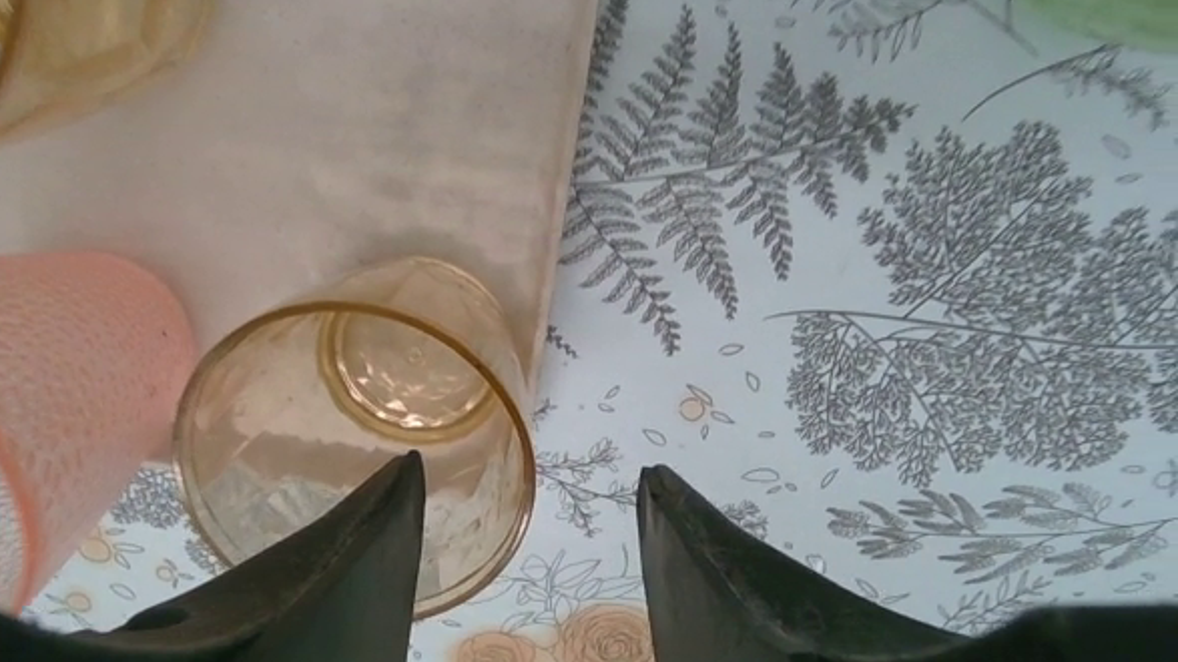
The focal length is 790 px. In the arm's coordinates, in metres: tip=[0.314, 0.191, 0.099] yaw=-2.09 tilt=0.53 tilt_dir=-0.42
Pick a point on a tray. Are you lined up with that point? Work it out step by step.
Tray: at (376, 101)
Spot straight below the gripper: (553, 342)
Error right in the image ≈ -0.046 m
Error up in the image ≈ 0.067 m
Image right, in the arm's axes = (cos(yaw), sin(yaw)) = (cos(-2.09), sin(-2.09)) = (-0.496, -0.868)
Image up, in the arm's axes = (-sin(yaw), cos(yaw)) = (0.868, -0.496)
Move = error right * image right + error up * image up = -0.046 * (-0.496, -0.868) + 0.067 * (0.868, -0.496) = (0.081, 0.007) m
Target = tip + move = (0.314, 0.191) + (0.081, 0.007) = (0.395, 0.198) m
Distance to move = sqrt(0.081^2 + 0.007^2) = 0.081 m
Lined up (within 0.02 m)? 0.081 >= 0.02, so no
